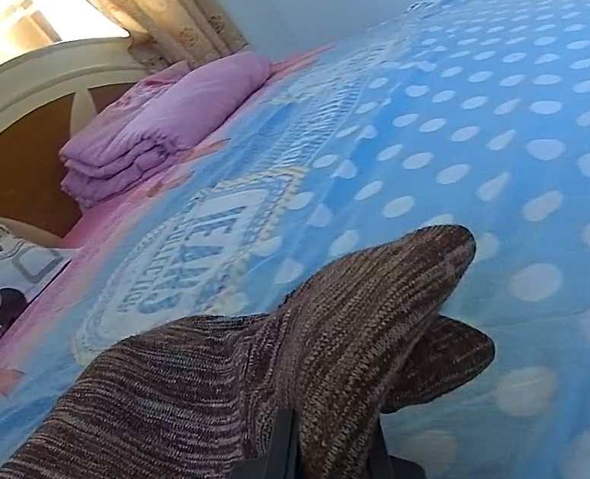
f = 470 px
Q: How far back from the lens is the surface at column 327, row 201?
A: 45.4cm
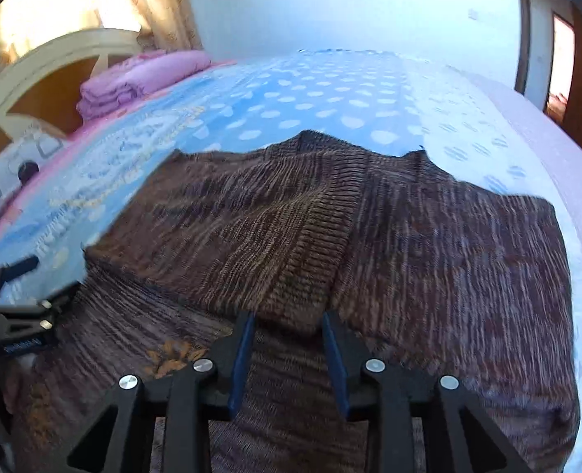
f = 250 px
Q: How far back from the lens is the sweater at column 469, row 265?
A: 12.9cm
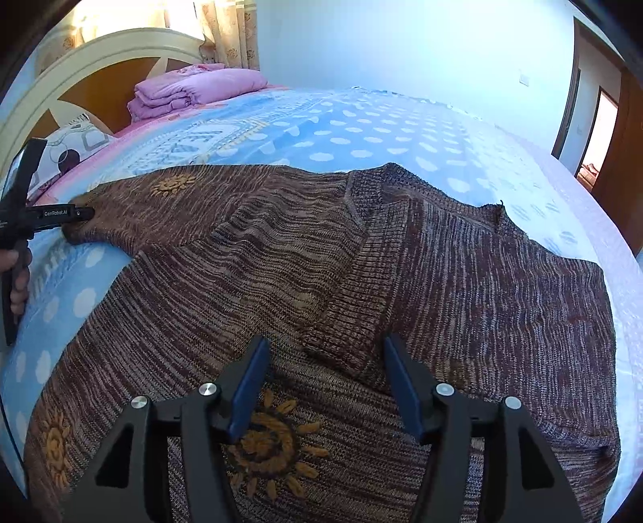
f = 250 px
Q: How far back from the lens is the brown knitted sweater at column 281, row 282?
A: 14.5cm
